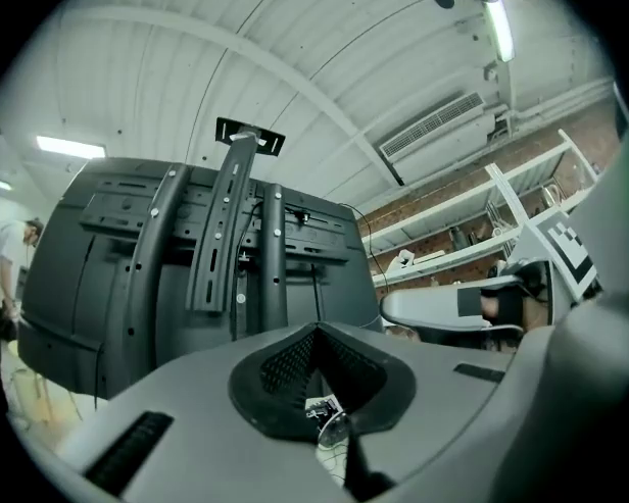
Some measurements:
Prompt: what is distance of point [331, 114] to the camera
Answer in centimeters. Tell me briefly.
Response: Point [331, 114] sits 110.0 cm from the camera.

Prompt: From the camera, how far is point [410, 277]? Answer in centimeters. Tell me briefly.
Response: From the viewpoint of this photo, point [410, 277] is 169.6 cm away.

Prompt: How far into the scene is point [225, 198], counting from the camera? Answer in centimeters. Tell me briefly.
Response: Seen from the camera, point [225, 198] lies at a depth of 30.1 cm.

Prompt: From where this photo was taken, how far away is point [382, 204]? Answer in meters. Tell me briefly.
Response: Point [382, 204] has a depth from the camera of 2.209 m.

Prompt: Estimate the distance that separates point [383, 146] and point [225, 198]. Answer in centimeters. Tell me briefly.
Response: The estimated distance from point [225, 198] to point [383, 146] is 178.0 cm.

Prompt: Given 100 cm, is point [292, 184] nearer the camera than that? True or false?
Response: False

